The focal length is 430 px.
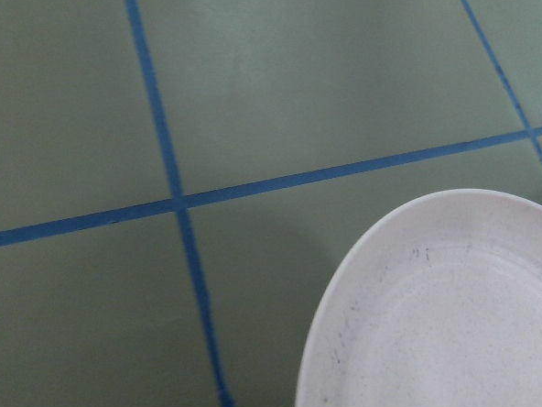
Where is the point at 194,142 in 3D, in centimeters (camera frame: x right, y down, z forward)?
(-6.1, -4.9, 34.2)

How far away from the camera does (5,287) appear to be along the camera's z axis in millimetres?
268

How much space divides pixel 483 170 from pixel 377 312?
29.1cm

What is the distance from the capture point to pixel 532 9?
55.0 centimetres

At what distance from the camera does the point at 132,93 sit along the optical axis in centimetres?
33.8

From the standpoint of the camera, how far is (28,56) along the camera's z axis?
321mm

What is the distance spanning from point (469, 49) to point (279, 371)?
1.342 ft

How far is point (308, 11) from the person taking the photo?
16.87 inches

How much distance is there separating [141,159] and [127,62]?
3.34 inches

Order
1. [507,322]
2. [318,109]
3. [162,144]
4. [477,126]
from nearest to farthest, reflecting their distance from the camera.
[507,322], [162,144], [318,109], [477,126]

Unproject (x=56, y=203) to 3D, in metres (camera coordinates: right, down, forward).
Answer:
(-0.149, 0.000, 0.294)

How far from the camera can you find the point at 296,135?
37.5 cm

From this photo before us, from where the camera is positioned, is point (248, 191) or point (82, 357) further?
point (248, 191)

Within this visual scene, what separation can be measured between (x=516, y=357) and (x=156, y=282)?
0.22 meters

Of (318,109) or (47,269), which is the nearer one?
(47,269)

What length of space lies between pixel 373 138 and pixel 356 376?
25.6 centimetres

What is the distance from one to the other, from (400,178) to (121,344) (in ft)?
0.90

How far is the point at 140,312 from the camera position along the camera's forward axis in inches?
11.37

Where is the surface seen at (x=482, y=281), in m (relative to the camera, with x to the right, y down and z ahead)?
(0.114, 0.042, 0.230)

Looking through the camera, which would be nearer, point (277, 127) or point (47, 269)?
point (47, 269)

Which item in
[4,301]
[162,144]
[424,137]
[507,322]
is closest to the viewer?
[507,322]

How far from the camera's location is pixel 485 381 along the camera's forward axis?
0.21m

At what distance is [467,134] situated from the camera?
0.44 meters
